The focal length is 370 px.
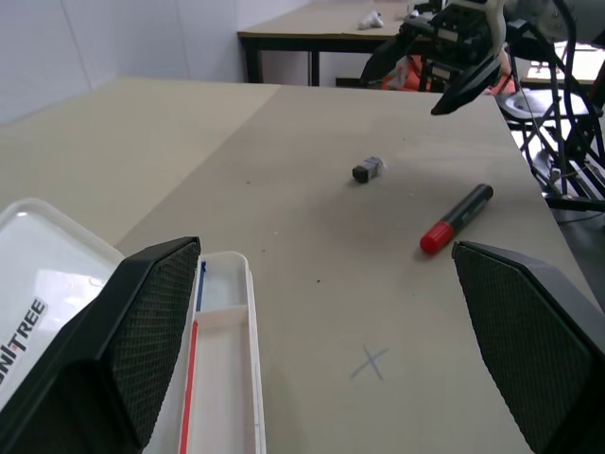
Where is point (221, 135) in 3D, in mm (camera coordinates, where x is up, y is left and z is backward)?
(140, 121, -569)

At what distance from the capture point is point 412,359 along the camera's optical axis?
0.764ft

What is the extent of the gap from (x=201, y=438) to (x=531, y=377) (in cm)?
18.4

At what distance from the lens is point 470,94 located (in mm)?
321

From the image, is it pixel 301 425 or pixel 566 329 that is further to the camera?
pixel 301 425

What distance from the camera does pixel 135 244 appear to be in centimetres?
34.7

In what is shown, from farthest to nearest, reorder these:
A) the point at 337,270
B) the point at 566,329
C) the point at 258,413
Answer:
1. the point at 337,270
2. the point at 258,413
3. the point at 566,329

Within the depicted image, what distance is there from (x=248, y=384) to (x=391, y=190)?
0.864 feet

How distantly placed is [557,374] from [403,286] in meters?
0.224

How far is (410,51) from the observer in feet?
1.169

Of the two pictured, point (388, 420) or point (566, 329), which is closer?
point (566, 329)

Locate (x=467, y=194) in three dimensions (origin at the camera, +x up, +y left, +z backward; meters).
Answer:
(0.036, -0.178, -0.400)

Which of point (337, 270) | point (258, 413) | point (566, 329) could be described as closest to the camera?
point (566, 329)

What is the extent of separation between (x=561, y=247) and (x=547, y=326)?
0.319 metres

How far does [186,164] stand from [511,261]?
0.466 m

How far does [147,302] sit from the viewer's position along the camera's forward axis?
0.069 meters

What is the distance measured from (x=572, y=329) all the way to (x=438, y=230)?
10.73 inches

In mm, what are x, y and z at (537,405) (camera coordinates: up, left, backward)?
(-33, -43, -68)

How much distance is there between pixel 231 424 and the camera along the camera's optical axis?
0.206 m

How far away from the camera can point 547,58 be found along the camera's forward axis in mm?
361

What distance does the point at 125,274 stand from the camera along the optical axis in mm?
71

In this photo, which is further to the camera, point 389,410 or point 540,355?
point 389,410

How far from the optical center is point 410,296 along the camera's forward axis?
0.276m
